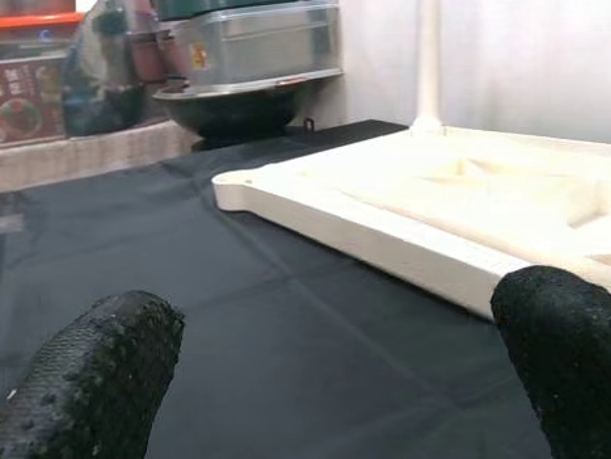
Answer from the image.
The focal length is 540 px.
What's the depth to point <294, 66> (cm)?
112.9 centimeters

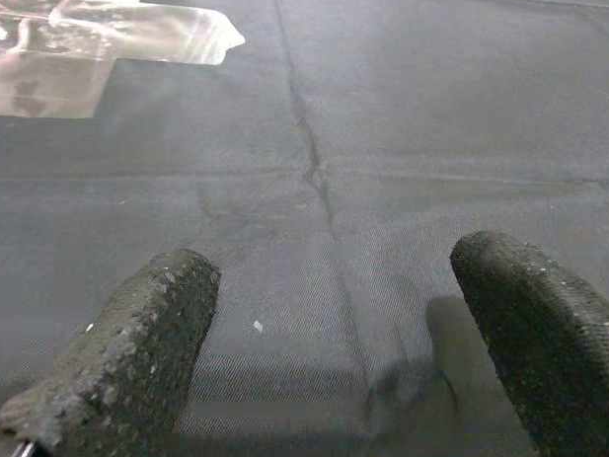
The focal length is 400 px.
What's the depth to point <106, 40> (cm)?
19.7 centimeters

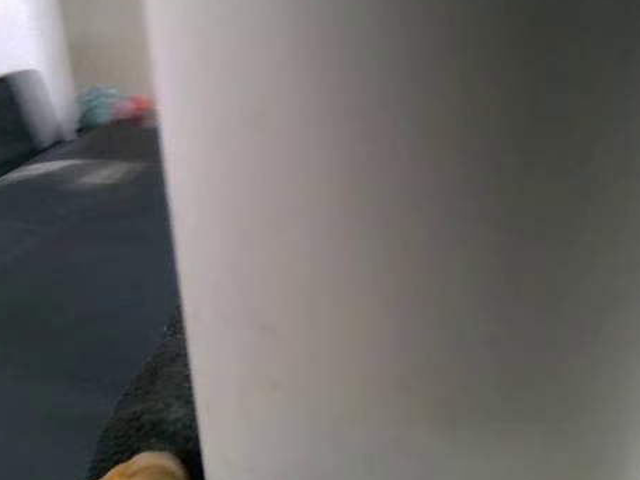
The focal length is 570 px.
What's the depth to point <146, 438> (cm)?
6.6 centimeters

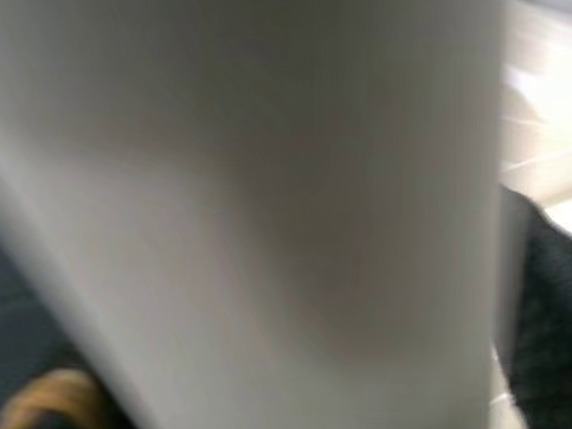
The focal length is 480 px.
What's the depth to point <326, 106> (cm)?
4.7 centimeters

